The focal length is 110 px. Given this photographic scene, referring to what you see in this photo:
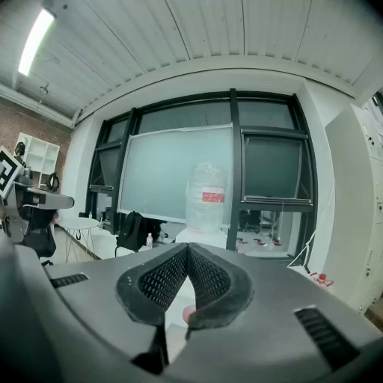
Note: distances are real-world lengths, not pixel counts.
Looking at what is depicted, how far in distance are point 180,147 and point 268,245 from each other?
68.13 inches

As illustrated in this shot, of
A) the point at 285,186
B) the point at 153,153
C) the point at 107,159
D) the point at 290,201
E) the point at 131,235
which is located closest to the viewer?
the point at 290,201

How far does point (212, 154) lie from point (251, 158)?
18.24 inches

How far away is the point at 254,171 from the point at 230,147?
38.9 centimetres

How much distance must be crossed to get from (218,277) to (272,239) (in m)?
1.698

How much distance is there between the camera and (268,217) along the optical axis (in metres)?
1.247

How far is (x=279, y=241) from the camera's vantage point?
1250mm

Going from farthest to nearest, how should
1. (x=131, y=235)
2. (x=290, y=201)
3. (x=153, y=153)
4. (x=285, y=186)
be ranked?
(x=153, y=153)
(x=131, y=235)
(x=285, y=186)
(x=290, y=201)

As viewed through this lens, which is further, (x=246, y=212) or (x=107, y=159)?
(x=107, y=159)

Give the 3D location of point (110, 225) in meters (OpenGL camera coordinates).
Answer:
(-1.284, -0.552, -1.520)

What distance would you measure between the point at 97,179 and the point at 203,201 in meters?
2.283

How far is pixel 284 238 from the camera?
4.096ft

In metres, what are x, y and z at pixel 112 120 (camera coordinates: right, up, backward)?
(-1.728, 1.563, -1.892)

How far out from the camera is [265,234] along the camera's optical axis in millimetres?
1253

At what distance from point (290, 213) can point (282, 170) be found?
629 millimetres

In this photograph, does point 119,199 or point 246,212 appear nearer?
point 246,212

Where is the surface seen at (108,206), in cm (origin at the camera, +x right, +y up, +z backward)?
(-150.7, -27.5, -175.0)

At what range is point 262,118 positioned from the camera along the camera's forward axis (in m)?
1.184

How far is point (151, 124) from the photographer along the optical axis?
5.370 feet

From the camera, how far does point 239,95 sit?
1207mm

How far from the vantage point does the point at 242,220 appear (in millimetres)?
1264

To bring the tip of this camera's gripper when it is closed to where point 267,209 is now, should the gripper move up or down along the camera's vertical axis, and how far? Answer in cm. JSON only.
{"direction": "down", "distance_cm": 13.3}

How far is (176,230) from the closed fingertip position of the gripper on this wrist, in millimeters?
1460

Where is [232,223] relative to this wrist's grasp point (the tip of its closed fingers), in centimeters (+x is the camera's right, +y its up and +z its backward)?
(43.5, -28.5, -99.1)

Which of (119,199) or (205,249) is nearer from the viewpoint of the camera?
(205,249)

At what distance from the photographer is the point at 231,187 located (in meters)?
1.187

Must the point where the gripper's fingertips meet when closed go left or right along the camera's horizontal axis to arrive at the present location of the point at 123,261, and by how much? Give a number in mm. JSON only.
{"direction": "left", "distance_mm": 38}
